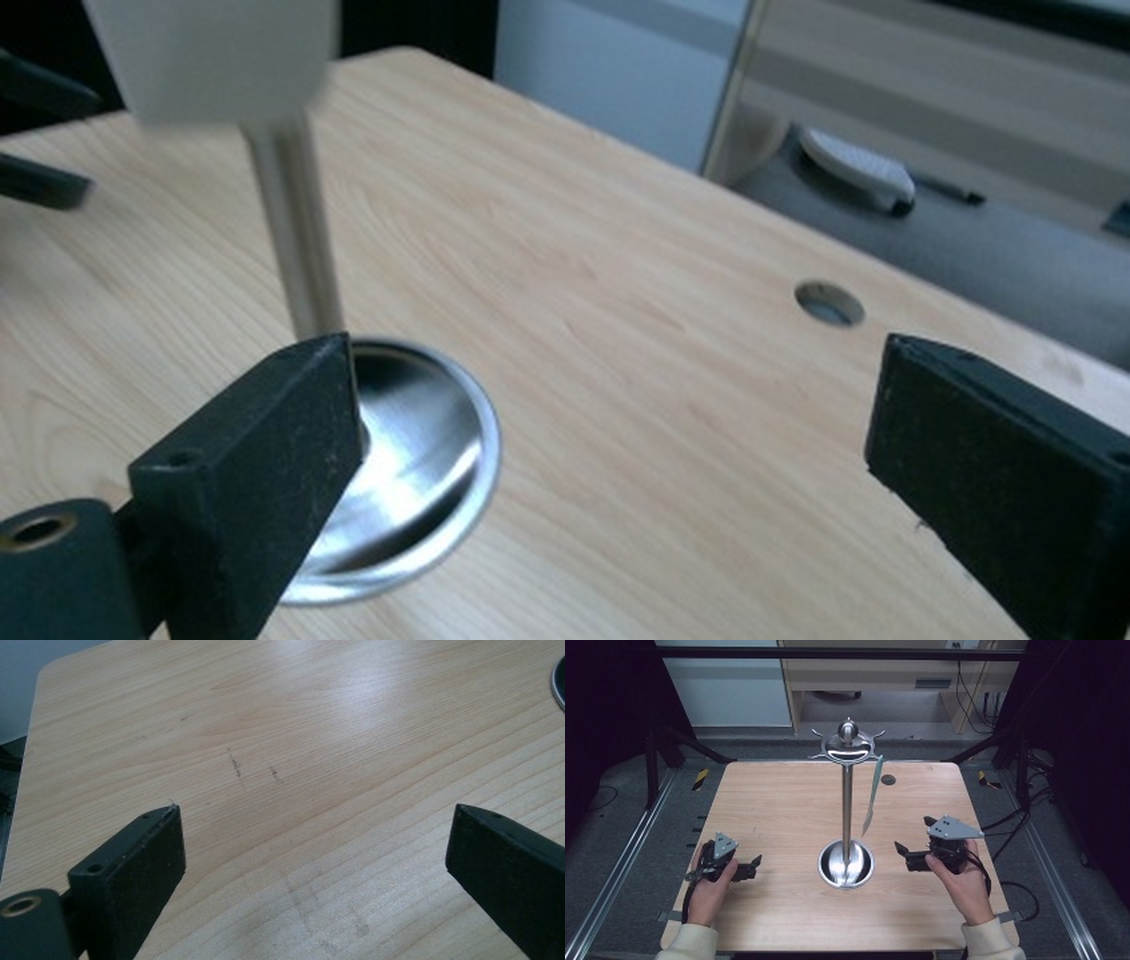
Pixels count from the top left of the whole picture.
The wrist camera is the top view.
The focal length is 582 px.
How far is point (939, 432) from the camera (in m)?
0.08
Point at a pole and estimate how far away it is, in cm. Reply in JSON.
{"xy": [299, 241], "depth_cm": 19.3}
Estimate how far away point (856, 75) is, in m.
1.25
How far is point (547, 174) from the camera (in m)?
0.50
